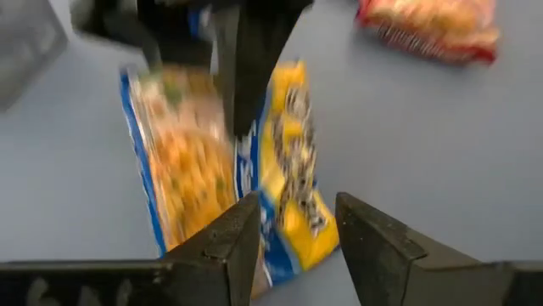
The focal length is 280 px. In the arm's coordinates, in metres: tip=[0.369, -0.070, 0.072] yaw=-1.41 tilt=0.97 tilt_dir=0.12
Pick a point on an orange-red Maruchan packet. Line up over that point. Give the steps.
Orange-red Maruchan packet: at (444, 30)
Where the gripper would land: (288, 243)
Gap right in the image ≈ 0.153 m
Gap up in the image ≈ 0.199 m
Image right, in the arm's axes = (cos(yaw), sin(yaw)) = (cos(-1.41), sin(-1.41)) = (0.160, -0.987)
Image up, in the arm's axes = (-sin(yaw), cos(yaw)) = (0.987, 0.160)
Move = gap right × image right + gap up × image up = 0.153 × (0.160, -0.987) + 0.199 × (0.987, 0.160) = (0.221, -0.119) m
Target = tip + move = (0.369, -0.070) + (0.221, -0.119) = (0.590, -0.189) m
Distance to move = √(0.221² + (-0.119)²) = 0.251 m
Lined up to begin with (within 0.02 m)? 0.251 ≥ 0.02, so no
